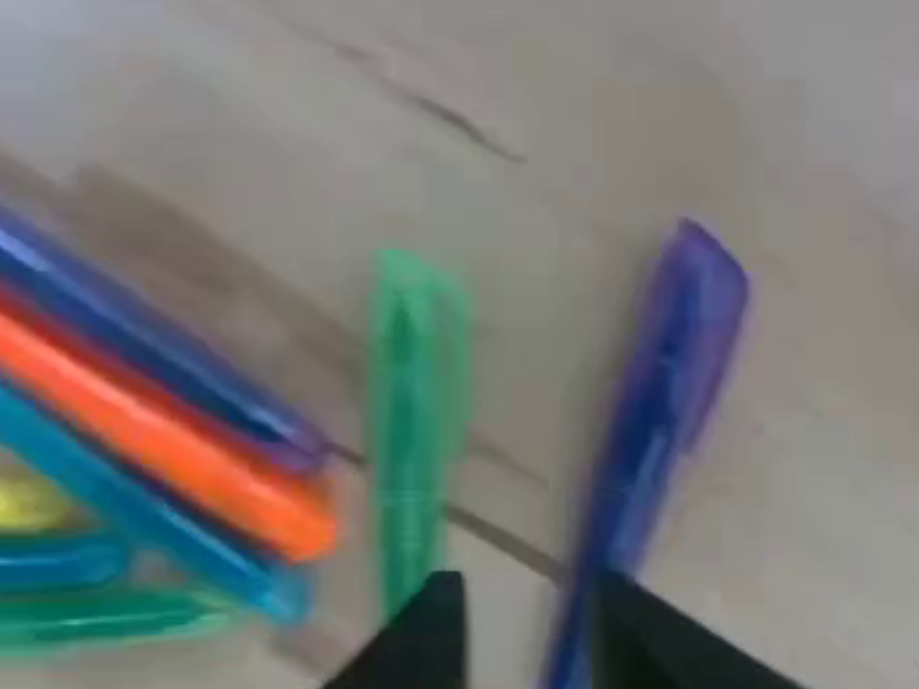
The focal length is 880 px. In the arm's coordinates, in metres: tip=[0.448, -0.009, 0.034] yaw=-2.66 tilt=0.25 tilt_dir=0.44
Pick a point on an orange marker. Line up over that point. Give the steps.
Orange marker: pixel (116, 408)
Spot straight below the gripper: (580, 507)
Gap right in the picture ≈ -0.076 m
Gap up in the picture ≈ 0.014 m
Picture right, in the arm's axes = (cos(yaw), sin(yaw)) = (cos(-2.66), sin(-2.66)) = (-0.886, -0.463)
Picture up, in the arm's axes = (-sin(yaw), cos(yaw)) = (0.463, -0.886)
Move = gap right × picture right + gap up × picture up = -0.076 × (-0.886, -0.463) + 0.014 × (0.463, -0.886) = (0.074, 0.023) m
New position = tip + move = (0.448, -0.009) + (0.074, 0.023) = (0.522, 0.014) m
Length of the move = √(0.074² + 0.023²) = 0.077 m
Lined up before moving (within 0.02 m)? 0.077 ≥ 0.02, so no
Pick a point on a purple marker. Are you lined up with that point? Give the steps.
Purple marker: pixel (639, 475)
Spot straight below the gripper: (580, 507)
Gap right in the picture ≈ 0.009 m
Gap up in the picture ≈ 0.007 m
Picture right, in the arm's axes = (cos(yaw), sin(yaw)) = (cos(-2.66), sin(-2.66)) = (-0.886, -0.463)
Picture up, in the arm's axes = (-sin(yaw), cos(yaw)) = (0.463, -0.886)
Move = gap right × picture right + gap up × picture up = 0.009 × (-0.886, -0.463) + 0.007 × (0.463, -0.886) = (-0.005, -0.010) m
New position = tip + move = (0.448, -0.009) + (-0.005, -0.010) = (0.443, -0.019) m
Length of the move = √((-0.005)² + (-0.010)²) = 0.011 m
Lined up (within 0.02 m)? 0.011 < 0.02, so yes
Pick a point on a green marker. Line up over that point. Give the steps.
Green marker: pixel (408, 419)
Spot straight below the gripper: (580, 507)
Gap right in the picture ≈ -0.028 m
Gap up in the picture ≈ 0.013 m
Picture right, in the arm's axes = (cos(yaw), sin(yaw)) = (cos(-2.66), sin(-2.66)) = (-0.886, -0.463)
Picture up, in the arm's axes = (-sin(yaw), cos(yaw)) = (0.463, -0.886)
Move = gap right × picture right + gap up × picture up = -0.028 × (-0.886, -0.463) + 0.013 × (0.463, -0.886) = (0.031, 0.001) m
New position = tip + move = (0.448, -0.009) + (0.031, 0.001) = (0.479, -0.008) m
Length of the move = √(0.031² + 0.001²) = 0.031 m
Lined up before moving (within 0.02 m)? 0.031 ≥ 0.02, so no
